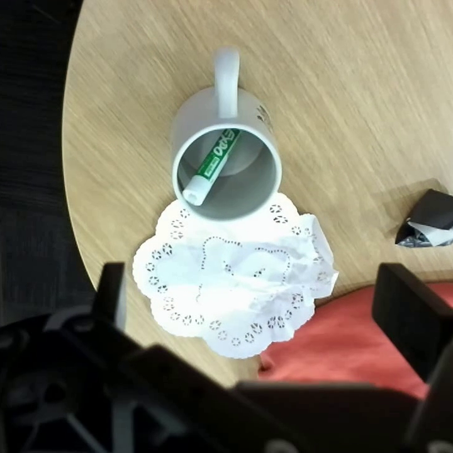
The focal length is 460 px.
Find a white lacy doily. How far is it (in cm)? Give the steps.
Pixel: (231, 277)
Edges: (137, 284), (334, 270)
Span in the image = √((334 - 137)² + (284 - 270)²) = 197 px
Actual span ≈ 22.1 cm
Distance = focal length × actual span / span in the image = 460 × 22.1 / 197 = 51.6 cm
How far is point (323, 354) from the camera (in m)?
0.532
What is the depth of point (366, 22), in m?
0.394
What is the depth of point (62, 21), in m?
1.113
